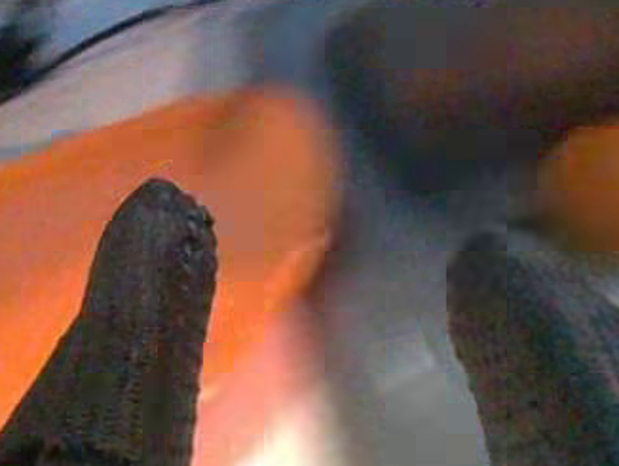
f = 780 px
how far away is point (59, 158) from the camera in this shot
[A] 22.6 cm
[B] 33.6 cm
B
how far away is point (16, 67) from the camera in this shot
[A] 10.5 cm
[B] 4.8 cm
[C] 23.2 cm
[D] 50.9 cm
D
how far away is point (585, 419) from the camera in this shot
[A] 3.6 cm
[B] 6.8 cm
B
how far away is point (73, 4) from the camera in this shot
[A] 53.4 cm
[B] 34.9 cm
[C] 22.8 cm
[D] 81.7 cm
A
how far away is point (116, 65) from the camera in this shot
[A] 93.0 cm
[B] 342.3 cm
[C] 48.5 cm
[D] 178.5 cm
C
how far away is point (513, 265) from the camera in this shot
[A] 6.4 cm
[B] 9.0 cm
B
